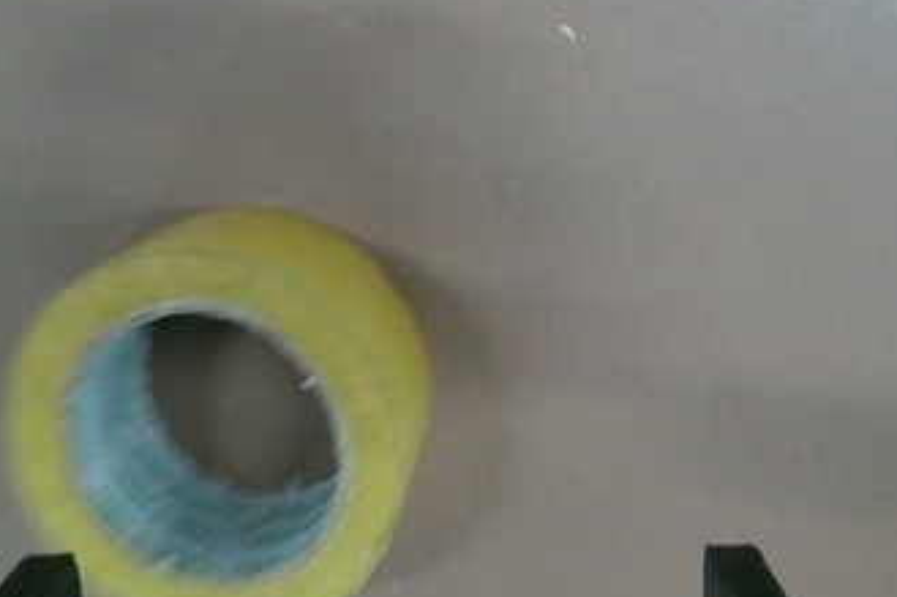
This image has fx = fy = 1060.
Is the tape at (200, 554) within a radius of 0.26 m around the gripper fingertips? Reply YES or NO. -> YES
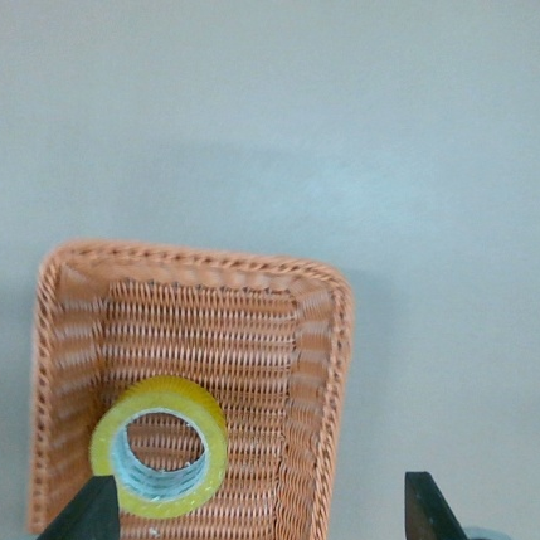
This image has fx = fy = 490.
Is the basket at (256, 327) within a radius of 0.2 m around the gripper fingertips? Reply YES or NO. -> NO
